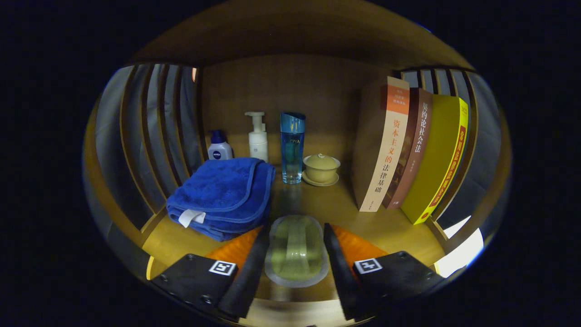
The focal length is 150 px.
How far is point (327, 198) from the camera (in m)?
0.314
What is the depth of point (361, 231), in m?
0.215
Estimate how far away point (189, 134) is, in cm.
30.4
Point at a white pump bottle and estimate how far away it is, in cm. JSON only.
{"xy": [258, 136], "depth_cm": 34.1}
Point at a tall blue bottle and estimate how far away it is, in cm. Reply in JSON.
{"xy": [292, 147], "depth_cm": 32.8}
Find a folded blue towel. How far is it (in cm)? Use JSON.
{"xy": [224, 195], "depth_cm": 20.7}
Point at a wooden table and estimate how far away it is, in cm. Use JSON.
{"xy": [345, 209], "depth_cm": 27.6}
